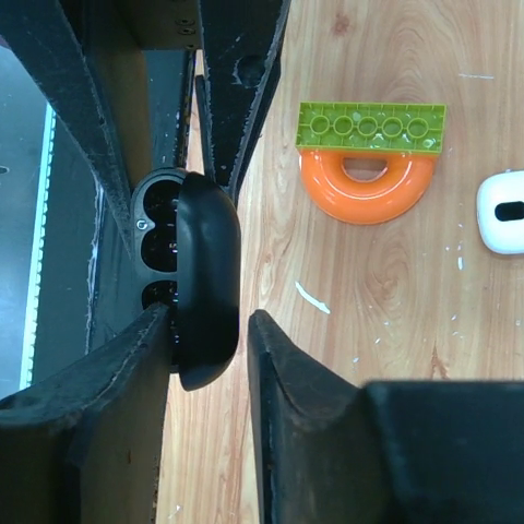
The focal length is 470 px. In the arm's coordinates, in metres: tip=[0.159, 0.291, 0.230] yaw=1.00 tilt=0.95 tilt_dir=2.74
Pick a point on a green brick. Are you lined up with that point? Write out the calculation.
Green brick: at (348, 126)
Going straight down, the gripper lands at: (208, 316)
Offset right in the image ≈ 0.048 m
Offset up in the image ≈ 0.120 m
Image right, in the arm's axes = (cos(yaw), sin(yaw)) = (cos(1.00), sin(1.00)) = (0.540, 0.841)
Image up, in the arm's axes = (-sin(yaw), cos(yaw)) = (-0.841, 0.540)
Move = offset right * image right + offset up * image up = 0.048 * (0.540, 0.841) + 0.120 * (-0.841, 0.540) = (-0.075, 0.105) m
New position = tip + move = (0.159, 0.291) + (-0.075, 0.105) = (0.084, 0.396) m
Length of the move = sqrt((-0.075)^2 + 0.105^2) = 0.129 m
Lined up (within 0.02 m)? 0.129 >= 0.02, so no
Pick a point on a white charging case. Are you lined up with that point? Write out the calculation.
White charging case: at (515, 199)
Going straight down, the gripper lands at: (208, 316)
Offset right in the image ≈ 0.151 m
Offset up in the image ≈ 0.064 m
Image right, in the arm's axes = (cos(yaw), sin(yaw)) = (cos(1.00), sin(1.00)) = (0.540, 0.841)
Image up, in the arm's axes = (-sin(yaw), cos(yaw)) = (-0.841, 0.540)
Move = offset right * image right + offset up * image up = 0.151 * (0.540, 0.841) + 0.064 * (-0.841, 0.540) = (0.028, 0.162) m
New position = tip + move = (0.159, 0.291) + (0.028, 0.162) = (0.187, 0.453) m
Length of the move = sqrt(0.028^2 + 0.162^2) = 0.164 m
Lined up (within 0.02 m)? 0.164 >= 0.02, so no
